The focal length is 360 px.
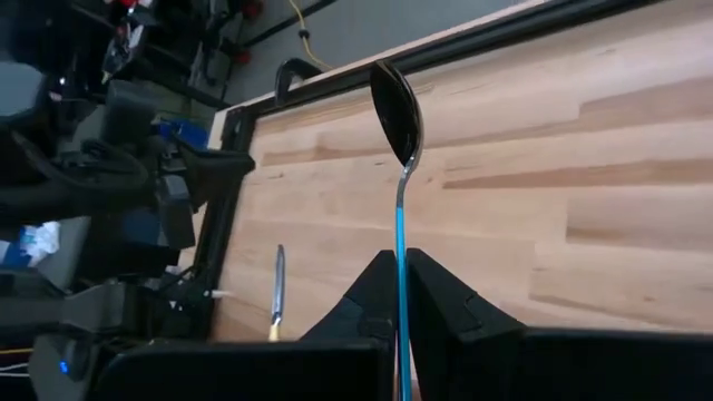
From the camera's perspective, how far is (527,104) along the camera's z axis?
317mm

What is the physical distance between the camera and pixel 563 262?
26.9 centimetres

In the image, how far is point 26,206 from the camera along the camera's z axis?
0.898ft

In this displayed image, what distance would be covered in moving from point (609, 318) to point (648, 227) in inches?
2.60

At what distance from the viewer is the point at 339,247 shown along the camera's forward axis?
1.420 feet

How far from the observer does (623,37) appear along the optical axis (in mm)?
278

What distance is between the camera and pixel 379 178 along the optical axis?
416mm

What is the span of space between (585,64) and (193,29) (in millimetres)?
3513

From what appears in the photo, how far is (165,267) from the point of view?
2.578ft

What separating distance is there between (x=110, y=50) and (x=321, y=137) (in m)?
2.675

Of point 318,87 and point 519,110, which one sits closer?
point 519,110

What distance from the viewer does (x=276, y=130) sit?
0.598 metres

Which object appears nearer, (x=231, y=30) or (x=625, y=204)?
(x=625, y=204)

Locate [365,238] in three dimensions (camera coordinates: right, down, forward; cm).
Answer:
(0.4, 4.3, 40.7)

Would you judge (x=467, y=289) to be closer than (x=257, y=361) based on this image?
No

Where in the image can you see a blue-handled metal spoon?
(398, 124)

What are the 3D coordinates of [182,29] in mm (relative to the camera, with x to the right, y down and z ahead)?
(-1534, -1458, 3041)

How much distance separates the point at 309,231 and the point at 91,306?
31.1 centimetres
